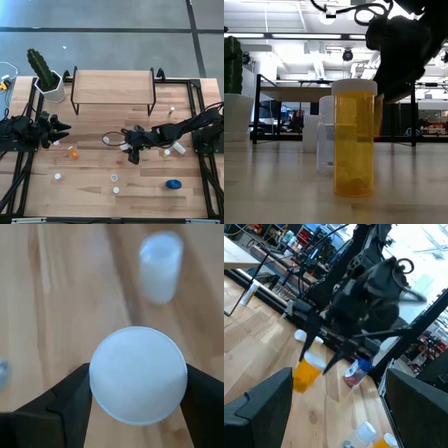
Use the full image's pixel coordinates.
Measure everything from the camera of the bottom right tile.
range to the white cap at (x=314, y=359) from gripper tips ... 26.7cm.
